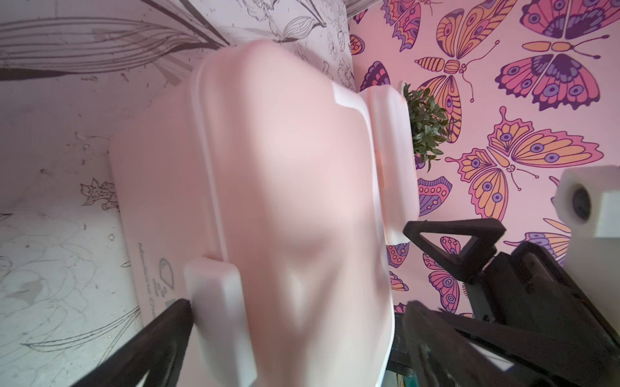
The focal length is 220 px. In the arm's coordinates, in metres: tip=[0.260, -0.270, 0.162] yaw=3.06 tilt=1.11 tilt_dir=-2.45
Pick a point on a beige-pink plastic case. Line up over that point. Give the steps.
Beige-pink plastic case: pixel (244, 168)
Going straight down, the gripper lands at: (299, 312)
Gap right in the image ≈ -0.033 m
Gap up in the image ≈ 0.053 m
Image right, in the arm's axes = (cos(yaw), sin(yaw)) = (cos(3.06), sin(3.06)) = (-0.997, 0.082)
Image up, in the arm's axes = (-sin(yaw), cos(yaw)) = (-0.082, -0.997)
Move = gap right × image right + gap up × image up = -0.033 × (-0.997, 0.082) + 0.053 × (-0.082, -0.997) = (0.029, -0.056) m
New position = tip + move = (0.260, -0.270) + (0.029, -0.056) = (0.289, -0.326) m
Distance to move = √(0.029² + (-0.056)²) = 0.063 m
Lined up before moving (within 0.02 m)? 0.063 ≥ 0.02, so no
